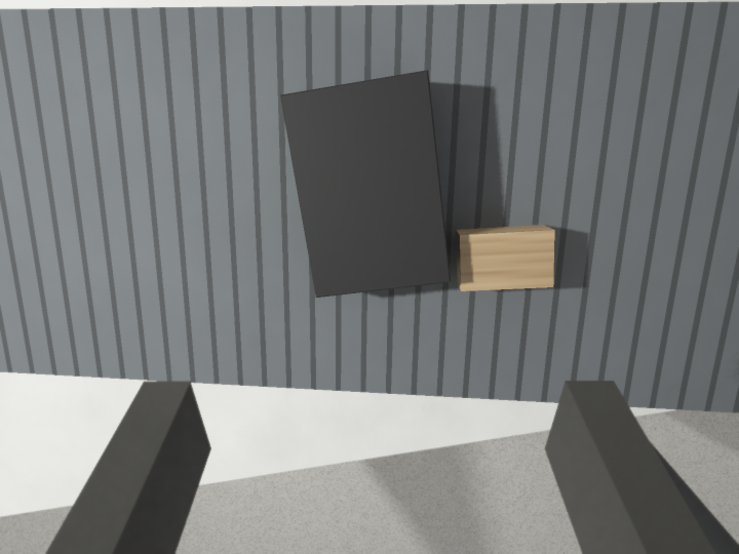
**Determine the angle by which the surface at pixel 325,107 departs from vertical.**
About 90 deg.

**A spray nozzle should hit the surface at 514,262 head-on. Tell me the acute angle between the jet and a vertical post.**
About 0 deg.

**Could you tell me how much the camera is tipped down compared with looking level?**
About 75 deg.

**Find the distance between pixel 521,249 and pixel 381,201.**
About 0.084 m.

